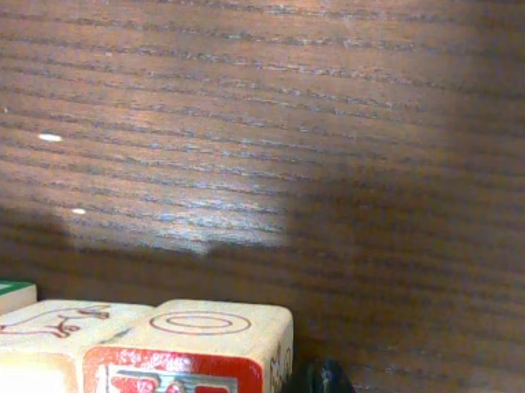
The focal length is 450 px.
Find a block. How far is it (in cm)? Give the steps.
Pixel: (182, 379)
Edge pixels: (85, 391), (278, 391)
Size in the image = 278 - 85 = 193 px
True size ≈ 3.3 cm
Depth = focal length * true size / size in the image = 450 * 3.3 / 193 = 7.7 cm
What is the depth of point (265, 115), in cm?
9.4
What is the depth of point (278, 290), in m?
0.10
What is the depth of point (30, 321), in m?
0.09
